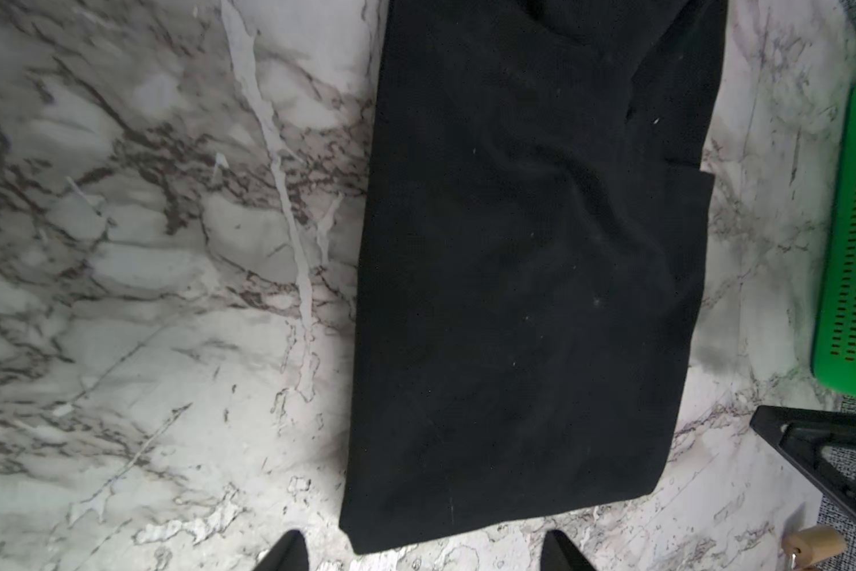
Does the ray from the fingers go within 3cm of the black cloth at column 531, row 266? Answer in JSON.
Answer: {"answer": false}
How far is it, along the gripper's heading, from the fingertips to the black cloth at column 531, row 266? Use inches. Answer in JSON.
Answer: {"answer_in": 5}
